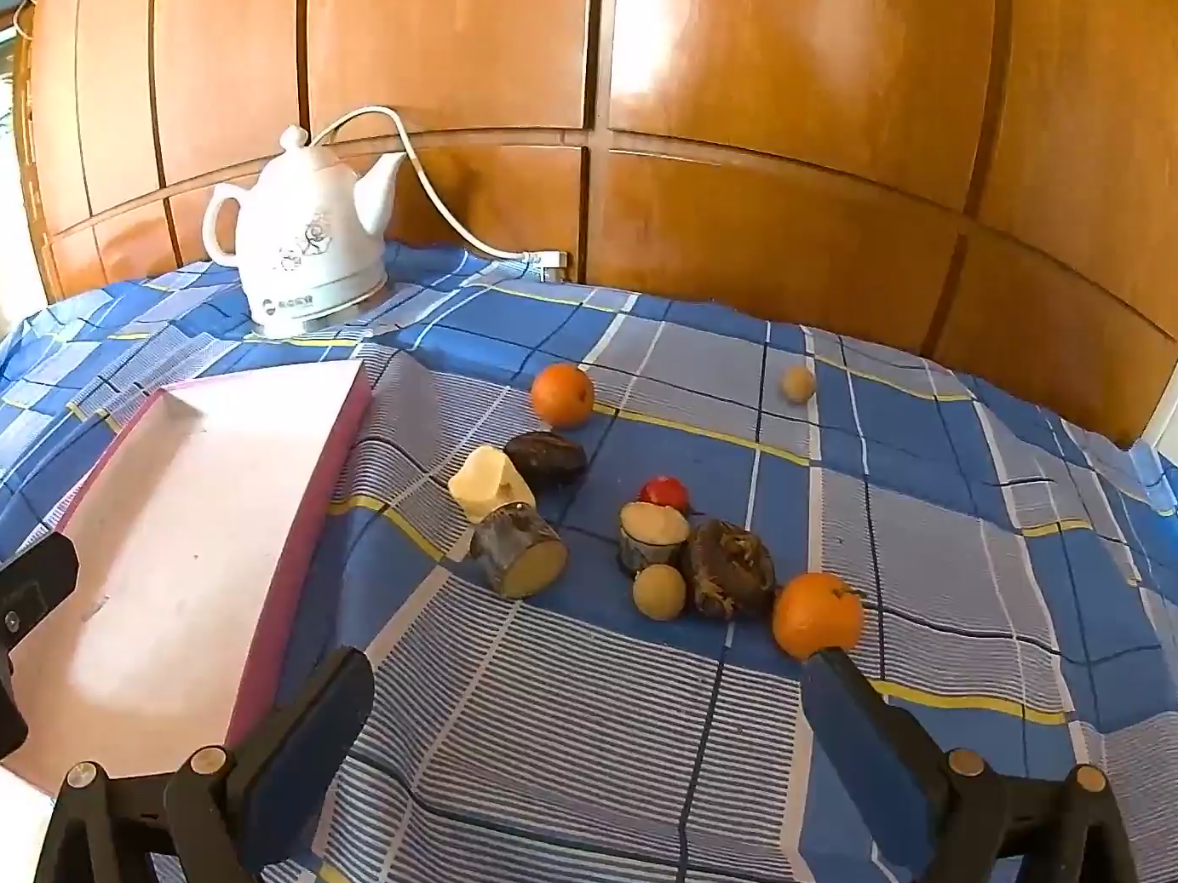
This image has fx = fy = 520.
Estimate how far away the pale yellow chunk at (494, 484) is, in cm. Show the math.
True span ≈ 3.2 cm
Opposite edges: (461, 507), (516, 469)
Span in the image = √((516 - 461)² + (507 - 469)²) = 67 px
Depth = focal length × true span / span in the image = 520 × 3.2 / 67 = 24.8 cm
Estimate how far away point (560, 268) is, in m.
0.53
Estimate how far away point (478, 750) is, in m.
0.17
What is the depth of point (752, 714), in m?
0.19
